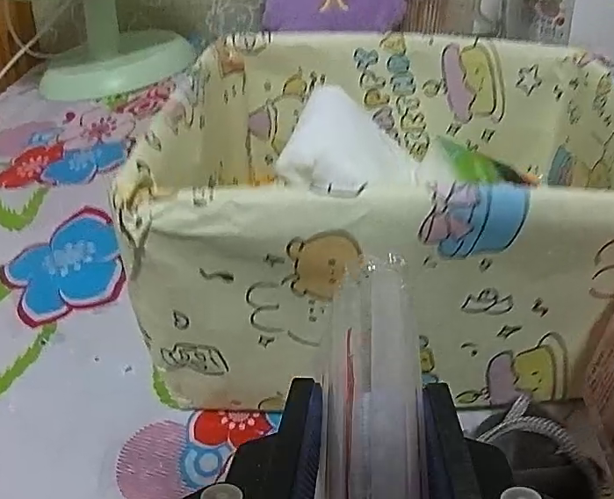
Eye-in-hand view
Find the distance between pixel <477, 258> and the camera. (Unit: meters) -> around 0.141 meters
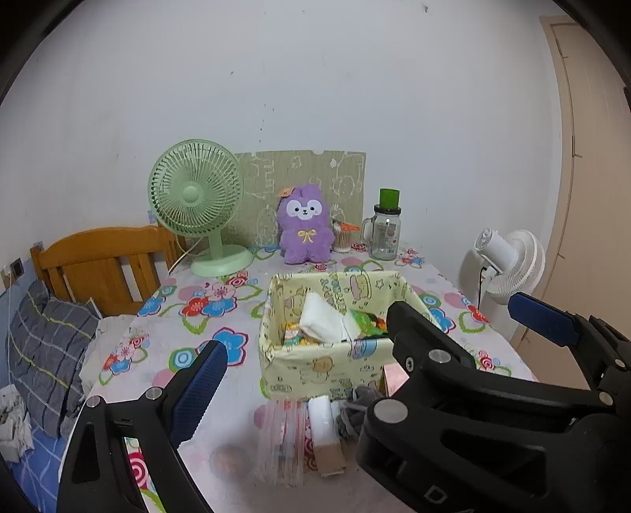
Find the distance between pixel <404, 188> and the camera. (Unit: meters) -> around 0.693 meters
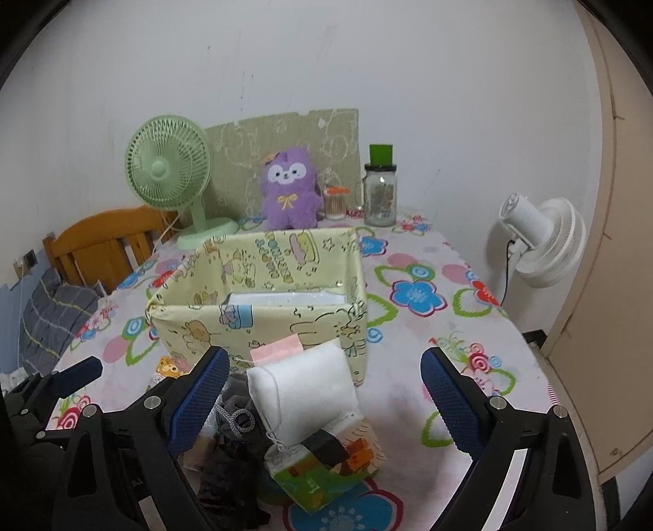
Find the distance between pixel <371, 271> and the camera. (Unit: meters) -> around 0.393 meters
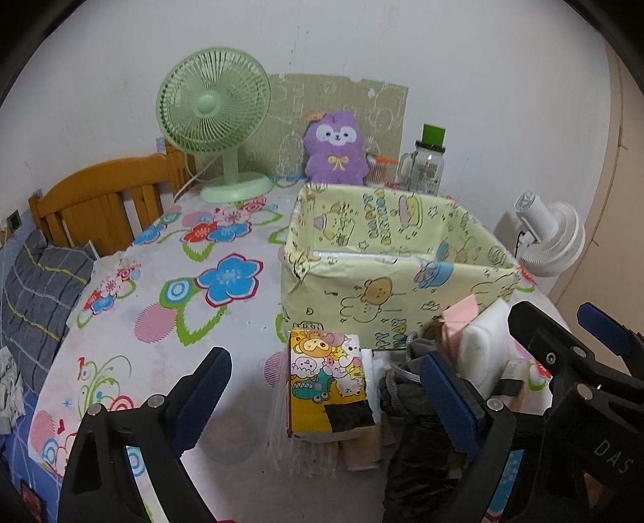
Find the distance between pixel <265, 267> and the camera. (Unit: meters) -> around 0.302 meters
